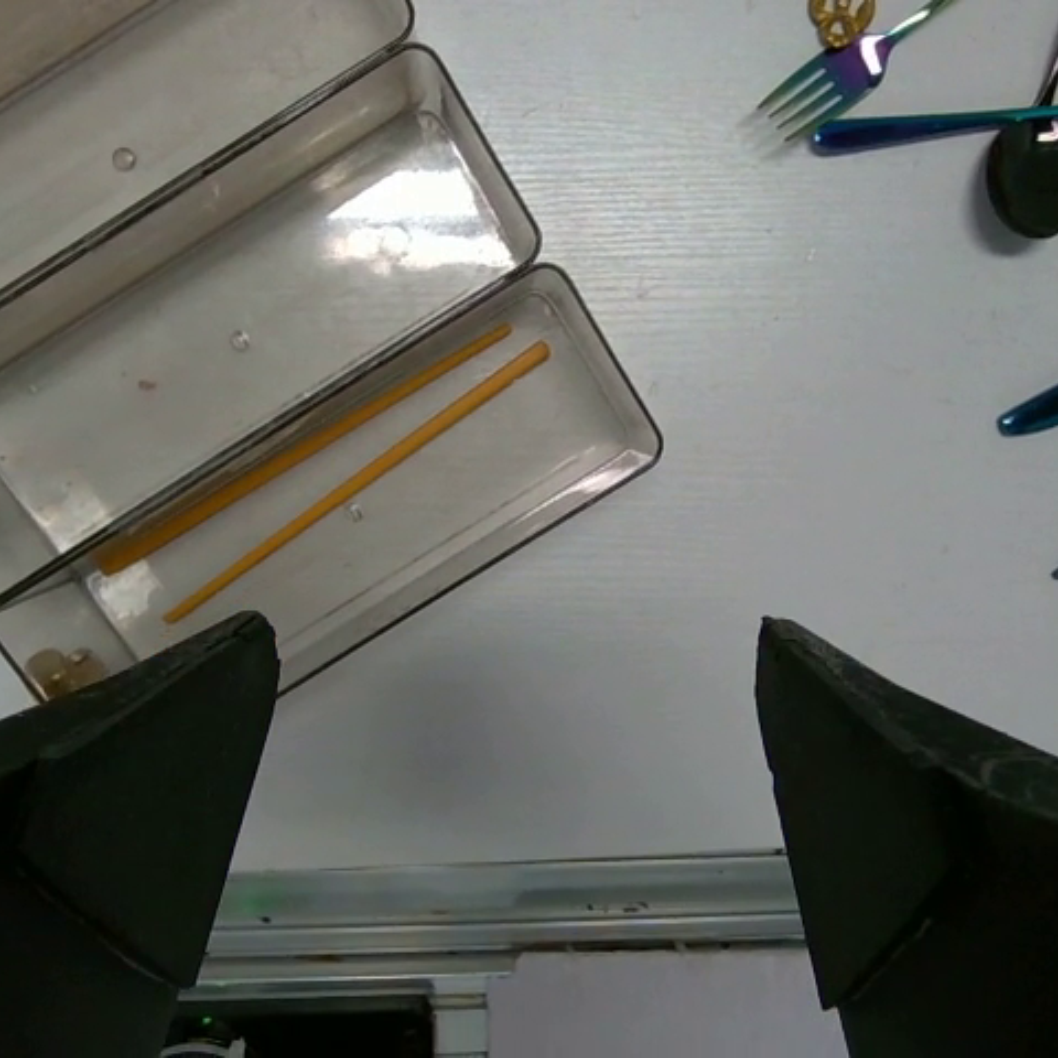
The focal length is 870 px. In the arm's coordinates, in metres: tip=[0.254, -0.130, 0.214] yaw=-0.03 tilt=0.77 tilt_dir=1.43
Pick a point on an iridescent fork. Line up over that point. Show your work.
Iridescent fork: at (847, 54)
Going straight down, the gripper lands at: (482, 518)
Error right in the picture: about 0.144 m
Error up in the picture: about 0.182 m
Picture right, in the arm's axes = (cos(yaw), sin(yaw)) = (cos(-0.03), sin(-0.03)) = (1.000, -0.030)
Picture up, in the arm's axes = (-sin(yaw), cos(yaw)) = (0.030, 1.000)
Move = error right * picture right + error up * picture up = 0.144 * (1.000, -0.030) + 0.182 * (0.030, 1.000) = (0.149, 0.178) m
Goal = tip + move = (0.254, -0.130) + (0.149, 0.178) = (0.403, 0.048) m
Distance to move = sqrt(0.149^2 + 0.178^2) = 0.232 m
Lined up to begin with (within 0.02 m)? 0.232 >= 0.02, so no
